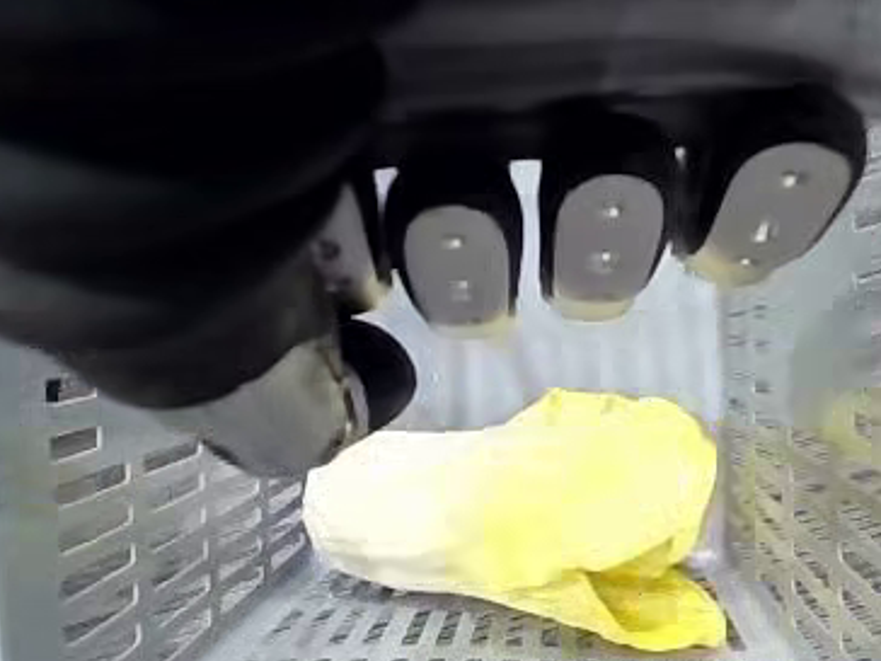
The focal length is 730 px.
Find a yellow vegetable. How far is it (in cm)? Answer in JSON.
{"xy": [562, 514], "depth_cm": 31.1}
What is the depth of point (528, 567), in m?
0.307
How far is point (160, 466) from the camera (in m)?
0.263
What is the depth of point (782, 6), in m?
0.070
